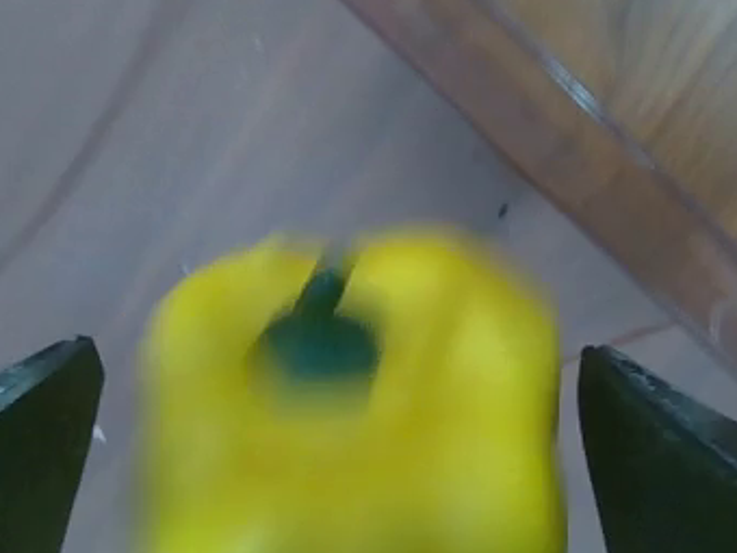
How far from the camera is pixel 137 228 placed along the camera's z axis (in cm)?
27.2

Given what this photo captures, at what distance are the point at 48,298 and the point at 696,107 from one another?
0.708ft

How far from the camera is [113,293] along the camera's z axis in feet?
0.94

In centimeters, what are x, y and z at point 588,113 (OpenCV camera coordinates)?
(6.0, -4.5, 22.9)

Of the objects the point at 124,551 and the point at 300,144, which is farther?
the point at 124,551

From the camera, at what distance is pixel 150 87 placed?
0.25 m

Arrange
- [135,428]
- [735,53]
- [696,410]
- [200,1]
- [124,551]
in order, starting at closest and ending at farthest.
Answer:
[696,410], [735,53], [200,1], [135,428], [124,551]

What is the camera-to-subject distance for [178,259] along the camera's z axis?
0.27 m

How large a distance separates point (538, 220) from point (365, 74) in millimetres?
65

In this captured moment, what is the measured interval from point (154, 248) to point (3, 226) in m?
0.05

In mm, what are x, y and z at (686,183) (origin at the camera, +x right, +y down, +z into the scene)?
(88, -26, 232)

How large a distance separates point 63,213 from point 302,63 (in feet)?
0.32

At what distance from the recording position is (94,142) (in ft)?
0.86

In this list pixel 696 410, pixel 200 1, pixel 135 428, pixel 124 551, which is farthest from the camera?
pixel 124 551

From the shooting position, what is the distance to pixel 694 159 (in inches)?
9.00

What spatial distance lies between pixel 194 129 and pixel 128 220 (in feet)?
0.13

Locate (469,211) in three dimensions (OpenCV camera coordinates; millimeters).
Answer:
(30, -19, 248)

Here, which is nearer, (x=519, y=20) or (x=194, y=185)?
(x=519, y=20)

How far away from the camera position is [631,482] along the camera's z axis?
0.12 metres

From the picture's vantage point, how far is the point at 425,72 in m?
0.23

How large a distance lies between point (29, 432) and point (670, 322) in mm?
191

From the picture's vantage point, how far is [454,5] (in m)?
0.22
